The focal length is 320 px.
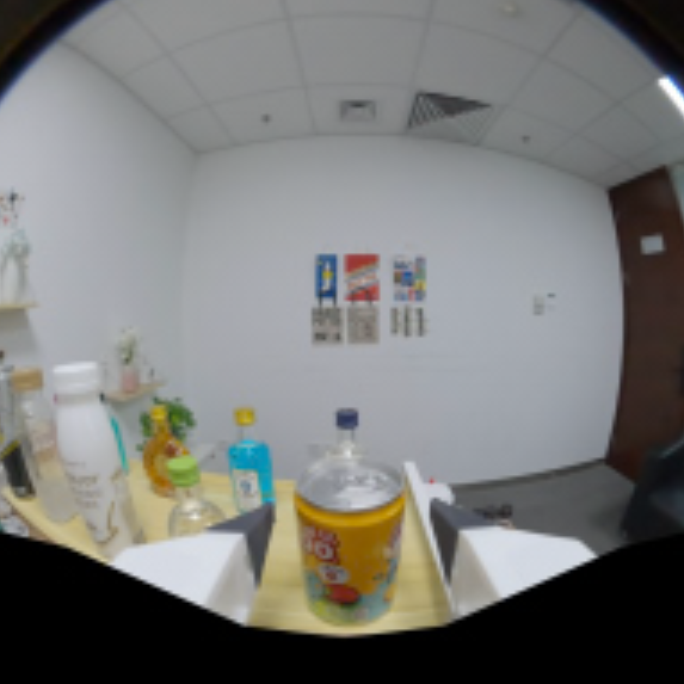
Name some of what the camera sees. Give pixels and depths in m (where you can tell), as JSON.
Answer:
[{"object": "dark blue cap", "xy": [345, 417], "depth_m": 0.241}, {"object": "tall white bottle", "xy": [84, 474]}, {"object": "dark door", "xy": [660, 338]}, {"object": "green-capped bottle", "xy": [184, 488], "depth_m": 0.140}, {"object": "blue-capped bottle", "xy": [252, 463], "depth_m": 0.237}, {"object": "squat juice bottle", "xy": [352, 553], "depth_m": 0.116}]

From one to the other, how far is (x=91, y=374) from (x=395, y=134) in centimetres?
231.5

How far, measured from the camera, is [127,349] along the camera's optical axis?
1245mm

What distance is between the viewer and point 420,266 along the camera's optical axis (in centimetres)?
190.5

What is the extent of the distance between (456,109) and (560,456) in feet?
8.686

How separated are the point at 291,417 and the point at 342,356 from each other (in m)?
0.517

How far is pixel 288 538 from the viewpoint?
0.704 feet

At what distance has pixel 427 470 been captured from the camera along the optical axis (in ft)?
6.485

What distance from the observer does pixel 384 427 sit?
6.451 feet

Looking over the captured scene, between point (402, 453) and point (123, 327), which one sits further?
point (402, 453)

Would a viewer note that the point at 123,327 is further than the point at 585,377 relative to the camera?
No

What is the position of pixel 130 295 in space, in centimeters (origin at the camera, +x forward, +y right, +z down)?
(140.1, -114.2, -26.6)

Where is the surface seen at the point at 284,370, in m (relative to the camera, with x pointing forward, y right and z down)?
(1.964, -0.365, 0.181)

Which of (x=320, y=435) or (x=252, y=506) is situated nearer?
(x=252, y=506)

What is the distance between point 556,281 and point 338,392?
1.781 meters

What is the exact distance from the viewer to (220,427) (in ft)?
6.560

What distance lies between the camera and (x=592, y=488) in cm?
162.1

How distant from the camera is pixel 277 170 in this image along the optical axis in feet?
6.218
